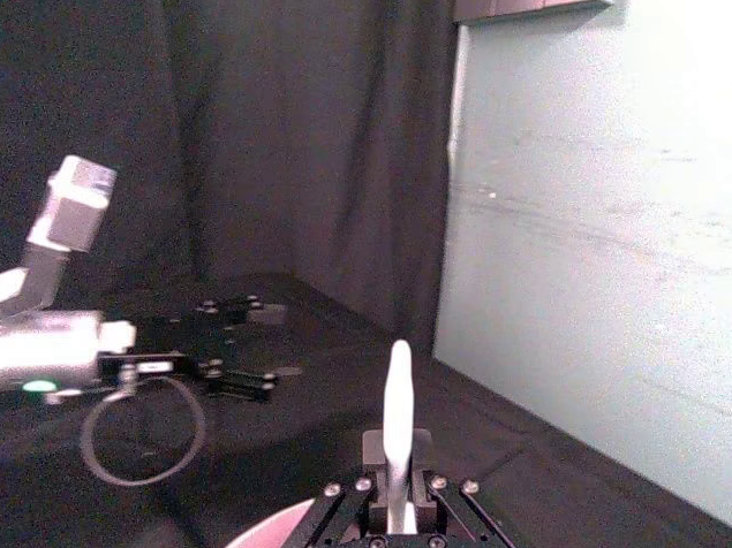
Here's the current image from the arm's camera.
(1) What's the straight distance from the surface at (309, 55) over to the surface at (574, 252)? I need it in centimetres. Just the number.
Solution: 55.4
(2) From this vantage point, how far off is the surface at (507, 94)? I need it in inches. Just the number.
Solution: 31.3
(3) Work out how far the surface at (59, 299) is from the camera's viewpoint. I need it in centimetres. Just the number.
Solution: 70.7
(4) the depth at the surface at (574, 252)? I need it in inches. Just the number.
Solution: 29.5
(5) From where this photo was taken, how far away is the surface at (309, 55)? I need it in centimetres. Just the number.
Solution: 76.6
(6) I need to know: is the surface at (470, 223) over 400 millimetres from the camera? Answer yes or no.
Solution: yes
